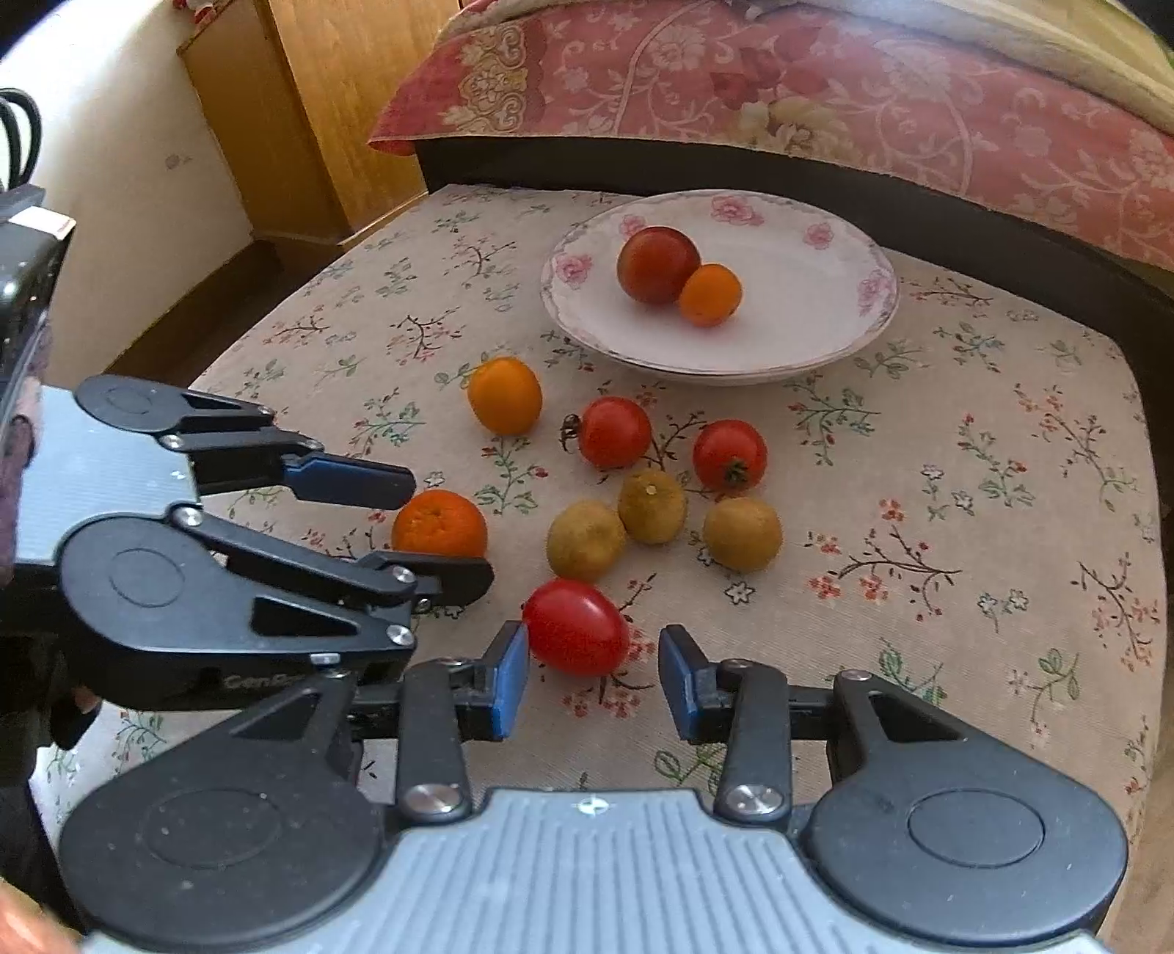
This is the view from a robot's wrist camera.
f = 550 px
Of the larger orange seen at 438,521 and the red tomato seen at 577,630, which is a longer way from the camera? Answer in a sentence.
Between the larger orange seen at 438,521 and the red tomato seen at 577,630, the greater distance from the camera belongs to the larger orange.

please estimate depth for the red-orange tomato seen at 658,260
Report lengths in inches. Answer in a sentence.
Measured from the camera, the red-orange tomato seen at 658,260 is 9.7 inches away.

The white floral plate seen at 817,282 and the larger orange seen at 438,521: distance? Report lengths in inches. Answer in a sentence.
The larger orange seen at 438,521 lies at a distance from the white floral plate seen at 817,282 of about 9.0 inches.

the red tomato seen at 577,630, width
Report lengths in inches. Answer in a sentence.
The red tomato seen at 577,630 has a width of 1.3 inches.

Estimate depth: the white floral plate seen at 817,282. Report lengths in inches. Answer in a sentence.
The camera sees the white floral plate seen at 817,282 at a depth of 10.3 inches.

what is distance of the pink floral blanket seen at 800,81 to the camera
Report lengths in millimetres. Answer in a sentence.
Relative to the camera, the pink floral blanket seen at 800,81 sits at a depth of 245 millimetres.

